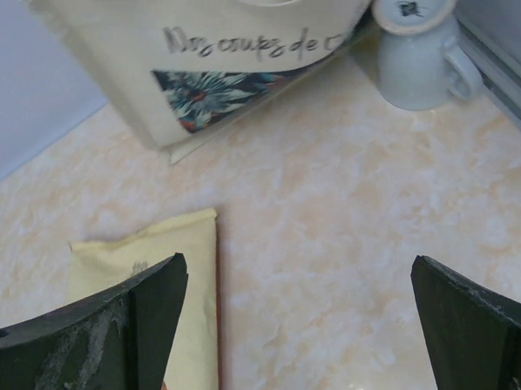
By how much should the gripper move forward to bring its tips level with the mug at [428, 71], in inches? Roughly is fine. 9 inches forward.
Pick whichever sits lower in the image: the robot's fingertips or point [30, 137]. In the image, the robot's fingertips appear lower than point [30, 137].
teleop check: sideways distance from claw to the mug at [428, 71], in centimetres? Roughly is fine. My estimate is 11 centimetres right.
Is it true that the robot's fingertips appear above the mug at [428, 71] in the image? No.
